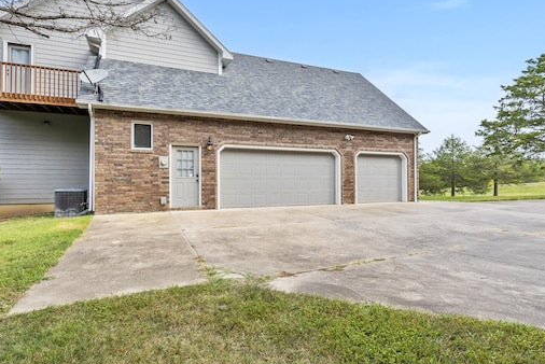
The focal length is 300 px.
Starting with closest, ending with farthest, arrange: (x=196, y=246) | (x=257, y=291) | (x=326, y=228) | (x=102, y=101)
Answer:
(x=257, y=291), (x=196, y=246), (x=326, y=228), (x=102, y=101)

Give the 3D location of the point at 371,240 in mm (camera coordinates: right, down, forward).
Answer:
(1791, 1053, 5553)

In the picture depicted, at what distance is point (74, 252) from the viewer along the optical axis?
4571mm

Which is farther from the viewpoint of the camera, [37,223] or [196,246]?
[37,223]

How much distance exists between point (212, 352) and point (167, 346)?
32cm

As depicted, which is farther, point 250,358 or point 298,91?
point 298,91

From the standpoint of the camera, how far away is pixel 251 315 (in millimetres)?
2524

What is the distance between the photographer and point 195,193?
968 cm

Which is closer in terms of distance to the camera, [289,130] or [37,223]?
[37,223]

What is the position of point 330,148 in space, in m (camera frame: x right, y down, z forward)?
(2.19, -1.30, 11.42)

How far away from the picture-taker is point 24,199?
1001cm

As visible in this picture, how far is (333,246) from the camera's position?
16.8 ft

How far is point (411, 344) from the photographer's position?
2083mm

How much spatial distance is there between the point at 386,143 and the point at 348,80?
444 centimetres

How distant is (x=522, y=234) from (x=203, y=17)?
11.6 meters

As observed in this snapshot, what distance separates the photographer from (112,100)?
8.53m

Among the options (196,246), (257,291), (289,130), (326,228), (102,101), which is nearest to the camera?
(257,291)

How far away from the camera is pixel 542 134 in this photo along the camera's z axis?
1858cm

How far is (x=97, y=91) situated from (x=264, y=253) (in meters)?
7.22

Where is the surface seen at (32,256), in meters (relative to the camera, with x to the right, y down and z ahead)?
(-3.22, 1.00, 4.19)

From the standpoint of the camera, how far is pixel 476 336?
2184mm

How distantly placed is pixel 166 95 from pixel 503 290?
9.41 metres

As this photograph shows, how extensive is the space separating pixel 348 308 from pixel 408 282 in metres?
1.15
